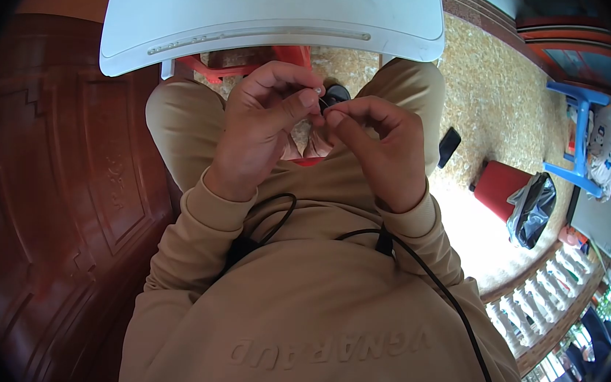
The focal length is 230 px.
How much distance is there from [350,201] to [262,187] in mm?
152

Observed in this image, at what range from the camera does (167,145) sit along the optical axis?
342 mm

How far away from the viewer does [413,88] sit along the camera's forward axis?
0.329 metres

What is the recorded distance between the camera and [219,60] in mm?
666

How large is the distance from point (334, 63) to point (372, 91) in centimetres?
40.7

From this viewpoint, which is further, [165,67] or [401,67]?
[165,67]

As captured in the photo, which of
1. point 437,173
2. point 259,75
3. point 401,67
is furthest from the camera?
point 437,173

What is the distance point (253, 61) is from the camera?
2.246 ft

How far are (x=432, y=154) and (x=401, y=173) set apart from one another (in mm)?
240

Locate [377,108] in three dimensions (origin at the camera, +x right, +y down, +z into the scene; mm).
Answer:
(65, -74, 186)

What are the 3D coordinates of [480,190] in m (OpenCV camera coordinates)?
(0.803, -0.004, 0.798)

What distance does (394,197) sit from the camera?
0.191m

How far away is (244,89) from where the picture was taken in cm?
18.2

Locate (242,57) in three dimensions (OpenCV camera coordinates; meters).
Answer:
(-0.223, -0.469, 0.667)

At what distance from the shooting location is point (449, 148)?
2.634ft

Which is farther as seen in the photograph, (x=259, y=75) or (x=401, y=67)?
(x=401, y=67)

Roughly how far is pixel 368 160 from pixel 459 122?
0.892 meters

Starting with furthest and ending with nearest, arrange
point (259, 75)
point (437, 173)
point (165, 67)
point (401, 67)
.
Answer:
1. point (437, 173)
2. point (165, 67)
3. point (401, 67)
4. point (259, 75)

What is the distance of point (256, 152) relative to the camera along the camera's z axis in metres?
0.185

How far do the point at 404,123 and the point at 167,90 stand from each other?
0.388 meters

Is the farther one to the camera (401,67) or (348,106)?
(401,67)

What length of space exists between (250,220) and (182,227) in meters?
0.142

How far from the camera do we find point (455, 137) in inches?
30.96
